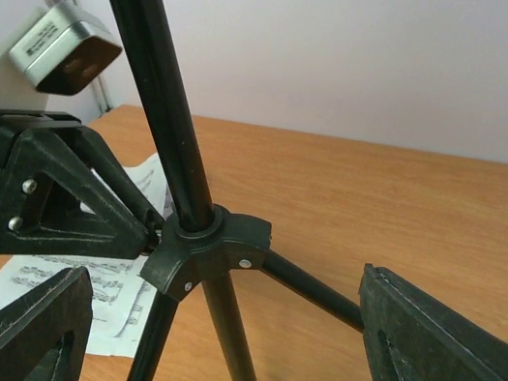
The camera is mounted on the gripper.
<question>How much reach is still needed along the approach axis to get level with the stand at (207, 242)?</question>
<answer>7.3 centimetres</answer>
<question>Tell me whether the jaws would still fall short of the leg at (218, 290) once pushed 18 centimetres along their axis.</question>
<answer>no</answer>
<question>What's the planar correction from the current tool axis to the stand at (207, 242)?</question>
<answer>left 0.9 centimetres, down 4.5 centimetres</answer>
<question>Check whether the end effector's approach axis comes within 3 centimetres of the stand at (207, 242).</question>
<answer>no</answer>
